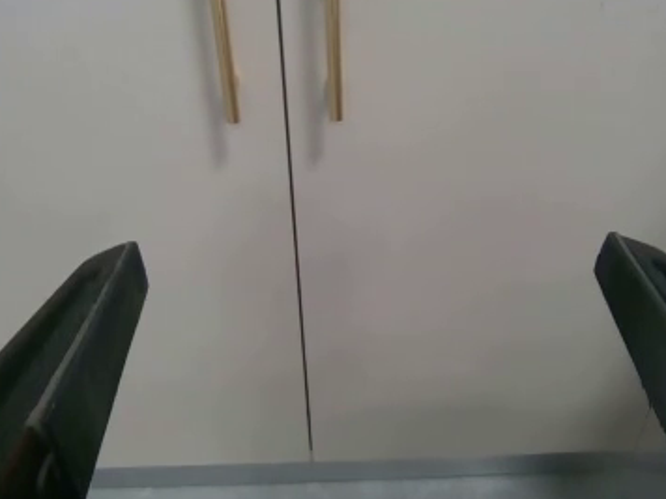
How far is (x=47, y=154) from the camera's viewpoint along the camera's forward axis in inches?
20.99

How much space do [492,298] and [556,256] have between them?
0.251 ft

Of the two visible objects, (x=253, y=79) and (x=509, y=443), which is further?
(x=509, y=443)

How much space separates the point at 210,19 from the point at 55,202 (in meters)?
0.22

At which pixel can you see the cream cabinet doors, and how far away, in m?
[483,223], 0.596 m

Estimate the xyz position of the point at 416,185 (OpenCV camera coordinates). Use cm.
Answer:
(7.7, -5.7, 57.0)

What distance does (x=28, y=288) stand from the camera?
24.03 inches

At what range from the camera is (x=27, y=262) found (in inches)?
23.38

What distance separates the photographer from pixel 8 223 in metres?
0.57

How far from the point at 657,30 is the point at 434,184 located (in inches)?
8.38

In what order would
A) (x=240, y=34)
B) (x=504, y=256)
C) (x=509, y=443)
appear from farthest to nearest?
(x=509, y=443) → (x=504, y=256) → (x=240, y=34)

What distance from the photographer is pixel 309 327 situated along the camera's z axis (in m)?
0.66

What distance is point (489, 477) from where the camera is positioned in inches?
35.46

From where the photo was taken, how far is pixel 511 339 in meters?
0.68

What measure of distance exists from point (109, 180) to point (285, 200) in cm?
15.7

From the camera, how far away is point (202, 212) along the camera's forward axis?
574mm

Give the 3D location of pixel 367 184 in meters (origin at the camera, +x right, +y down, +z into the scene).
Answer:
(0.032, -0.059, 0.566)

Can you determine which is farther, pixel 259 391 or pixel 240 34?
pixel 259 391
